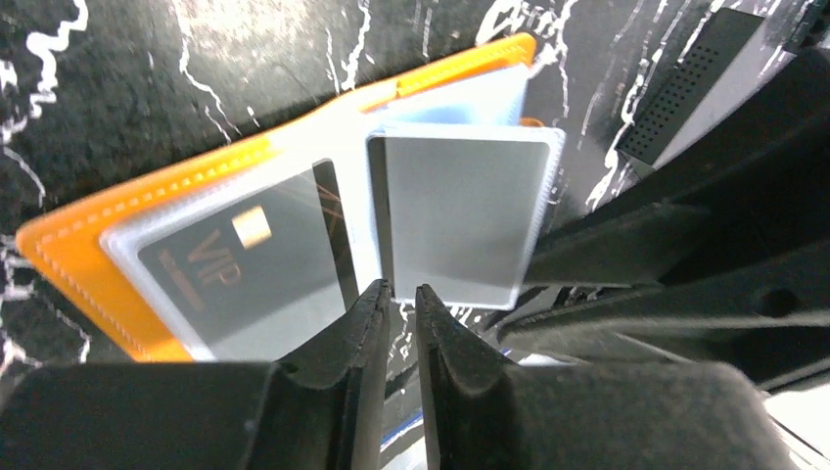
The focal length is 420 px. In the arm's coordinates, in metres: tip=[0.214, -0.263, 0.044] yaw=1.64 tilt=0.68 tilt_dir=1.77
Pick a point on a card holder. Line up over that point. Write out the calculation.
Card holder: pixel (59, 239)
Where the gripper would land: (373, 262)
Gap right in the picture ≈ -0.075 m
Gap up in the picture ≈ 0.053 m
Picture right, in the arm's axes = (cos(yaw), sin(yaw)) = (cos(1.64), sin(1.64)) = (-0.069, 0.998)
Picture up, in the arm's axes = (-sin(yaw), cos(yaw)) = (-0.998, -0.069)
Move = gap right · picture right + gap up · picture up = -0.075 · (-0.069, 0.998) + 0.053 · (-0.998, -0.069) = (-0.048, -0.079) m
Target = tip + move = (0.214, -0.263) + (-0.048, -0.079) = (0.166, -0.342) m
Length of the move = √((-0.048)² + (-0.079)²) = 0.092 m
Lined up before the move (within 0.02 m)? 0.092 ≥ 0.02, so no
